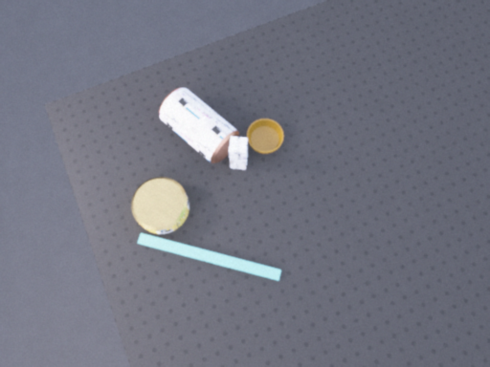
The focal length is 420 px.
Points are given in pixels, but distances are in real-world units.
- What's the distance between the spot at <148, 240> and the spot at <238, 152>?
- 7.7 inches
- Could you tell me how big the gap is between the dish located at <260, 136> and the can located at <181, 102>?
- 0.6 inches
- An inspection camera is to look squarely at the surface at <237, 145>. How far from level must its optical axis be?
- 90°
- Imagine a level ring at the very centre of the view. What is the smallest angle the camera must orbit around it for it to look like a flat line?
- 72°
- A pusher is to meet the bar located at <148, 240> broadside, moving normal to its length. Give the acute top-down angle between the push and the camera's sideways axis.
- 76°
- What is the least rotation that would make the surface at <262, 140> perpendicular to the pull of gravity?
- 0°
